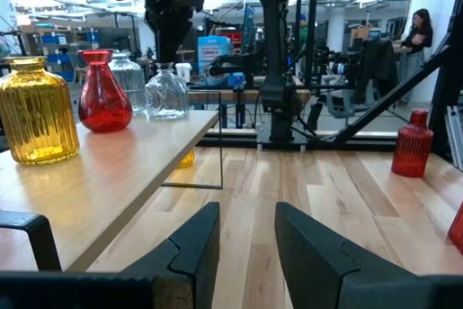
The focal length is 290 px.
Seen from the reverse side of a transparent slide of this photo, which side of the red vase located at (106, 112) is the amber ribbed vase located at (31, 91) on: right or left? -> Right.
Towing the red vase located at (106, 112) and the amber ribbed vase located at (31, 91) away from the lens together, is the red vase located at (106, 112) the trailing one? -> No.
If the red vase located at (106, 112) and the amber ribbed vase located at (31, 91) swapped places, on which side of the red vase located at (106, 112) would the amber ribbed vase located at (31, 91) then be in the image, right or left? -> Right.
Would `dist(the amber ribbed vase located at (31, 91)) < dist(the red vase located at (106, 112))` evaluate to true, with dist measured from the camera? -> Yes.
